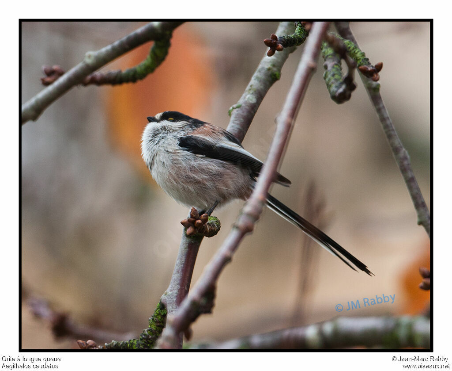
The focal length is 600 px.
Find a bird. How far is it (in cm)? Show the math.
Pixel: (215, 172)
Edges: (145, 128), (372, 273)
Span in pixels = √((372 - 145)² + (273 - 128)²) = 269 px
Actual span ≈ 13.0 cm
Depth = focal length · actual span / span in pixels = 600 · 13.0 / 269 = 29.0 cm
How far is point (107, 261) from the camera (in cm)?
31.9
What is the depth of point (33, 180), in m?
0.310
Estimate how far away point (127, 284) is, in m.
0.314
